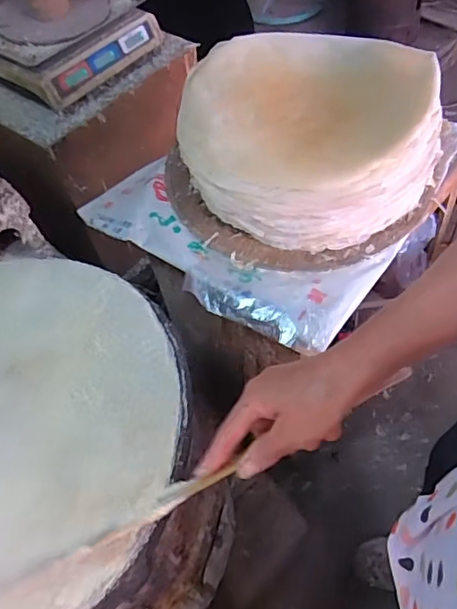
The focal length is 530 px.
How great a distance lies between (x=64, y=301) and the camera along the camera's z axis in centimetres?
58.3

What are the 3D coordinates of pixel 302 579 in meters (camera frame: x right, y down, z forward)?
(0.153, 0.548, 1.110)

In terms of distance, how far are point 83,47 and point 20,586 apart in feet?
3.26

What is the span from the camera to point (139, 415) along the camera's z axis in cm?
50.6

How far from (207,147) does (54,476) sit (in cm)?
44.2

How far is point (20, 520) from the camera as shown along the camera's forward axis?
463 millimetres

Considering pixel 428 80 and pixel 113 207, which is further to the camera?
pixel 113 207

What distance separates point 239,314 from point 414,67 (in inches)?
17.66

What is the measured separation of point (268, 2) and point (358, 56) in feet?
5.46

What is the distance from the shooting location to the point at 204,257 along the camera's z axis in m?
0.78

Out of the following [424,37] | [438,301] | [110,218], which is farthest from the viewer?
[424,37]

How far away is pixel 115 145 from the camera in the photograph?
3.990 feet

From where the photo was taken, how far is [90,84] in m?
1.10

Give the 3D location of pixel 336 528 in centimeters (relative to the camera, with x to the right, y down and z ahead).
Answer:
(24.0, 48.8, 119.6)

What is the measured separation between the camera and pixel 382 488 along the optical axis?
4.023ft

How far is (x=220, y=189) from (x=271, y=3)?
189.9 centimetres

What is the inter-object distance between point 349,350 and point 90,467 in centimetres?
25.1

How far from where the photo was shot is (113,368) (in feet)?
1.75

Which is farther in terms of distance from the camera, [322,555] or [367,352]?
[322,555]

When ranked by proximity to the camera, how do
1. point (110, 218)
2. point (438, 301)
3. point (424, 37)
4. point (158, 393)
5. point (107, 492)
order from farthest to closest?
point (424, 37) > point (110, 218) > point (158, 393) > point (107, 492) > point (438, 301)

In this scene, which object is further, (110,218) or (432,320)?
(110,218)

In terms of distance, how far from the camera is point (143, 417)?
0.51 metres

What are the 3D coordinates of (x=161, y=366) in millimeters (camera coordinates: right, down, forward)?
(-64, 58, 534)
